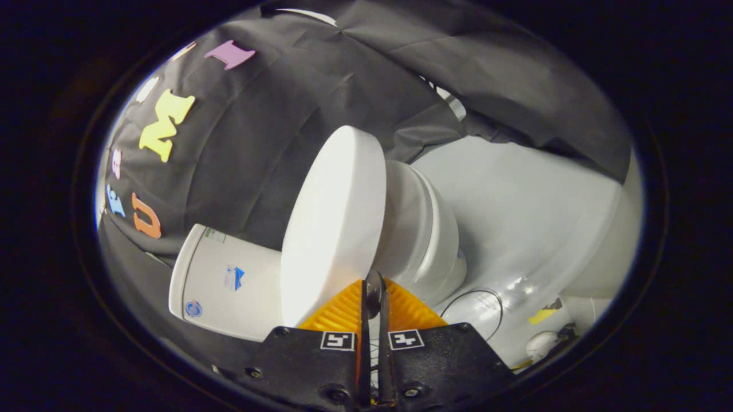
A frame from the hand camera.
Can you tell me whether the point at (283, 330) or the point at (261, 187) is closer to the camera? point at (283, 330)
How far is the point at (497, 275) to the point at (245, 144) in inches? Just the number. 46.3
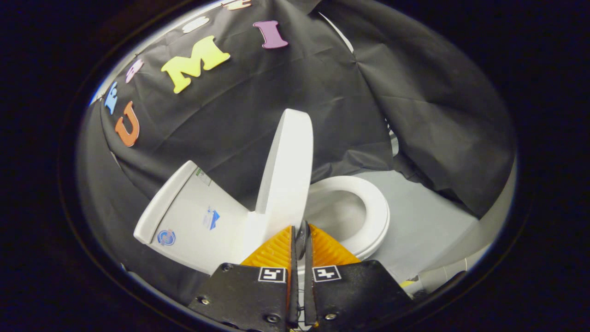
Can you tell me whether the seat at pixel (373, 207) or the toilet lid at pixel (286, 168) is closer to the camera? toilet lid
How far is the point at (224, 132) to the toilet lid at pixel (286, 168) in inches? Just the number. 33.2
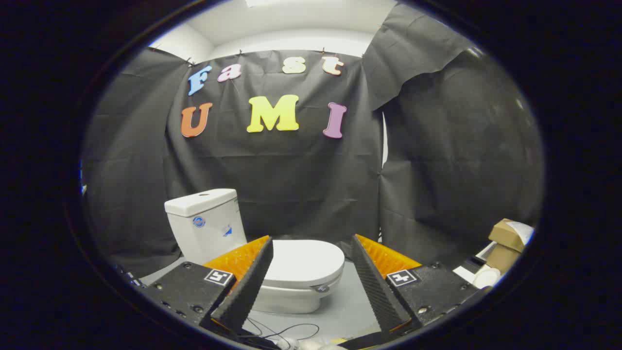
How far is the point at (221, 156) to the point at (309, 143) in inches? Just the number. 26.5
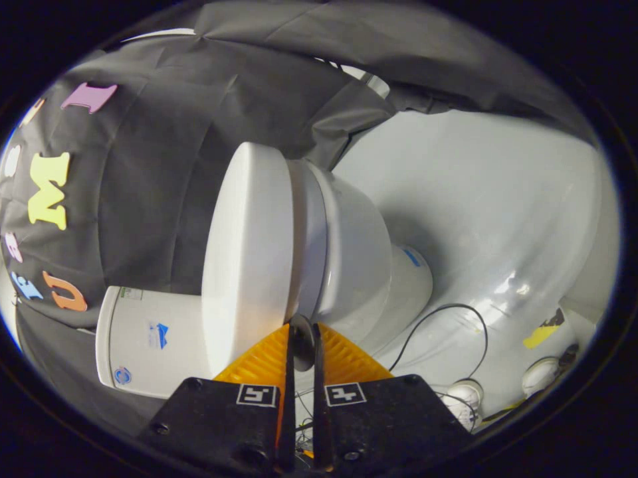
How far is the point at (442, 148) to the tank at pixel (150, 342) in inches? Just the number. 39.4
